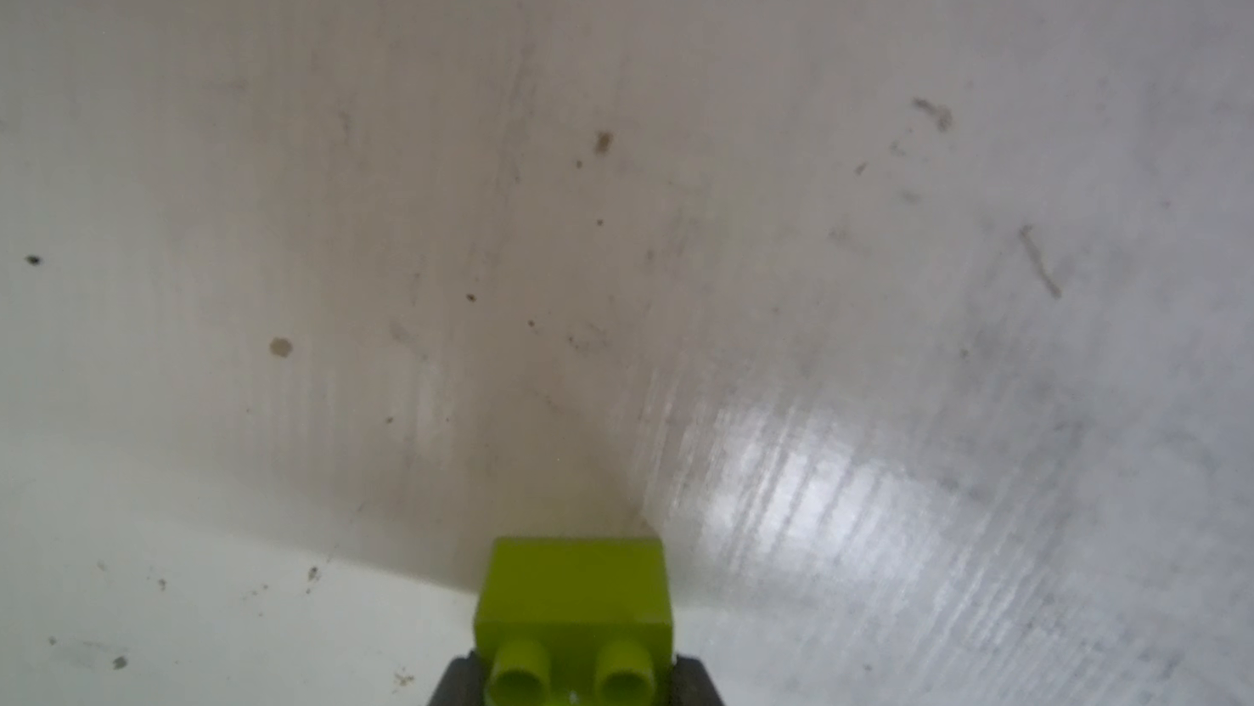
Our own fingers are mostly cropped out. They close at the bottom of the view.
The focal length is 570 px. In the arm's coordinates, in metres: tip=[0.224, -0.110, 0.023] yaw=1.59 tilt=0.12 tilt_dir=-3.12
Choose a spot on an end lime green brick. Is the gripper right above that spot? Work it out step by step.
End lime green brick: pixel (576, 631)
Where the gripper would land: (576, 688)
Gap right in the picture ≈ 0.000 m
Gap up in the picture ≈ 0.015 m
Picture right, in the arm's axes = (cos(yaw), sin(yaw)) = (cos(1.59), sin(1.59)) = (-0.019, 1.000)
Picture up, in the arm's axes = (-sin(yaw), cos(yaw)) = (-1.000, -0.019)
Move = gap right × picture right + gap up × picture up = 0.000 × (-0.019, 1.000) + 0.015 × (-1.000, -0.019) = (-0.015, 0.000) m
Target = tip + move = (0.224, -0.110) + (-0.015, 0.000) = (0.209, -0.110) m
Distance to move = √((-0.015)² + 0.000²) = 0.015 m
Lined up (within 0.02 m)? 0.015 < 0.02, so yes
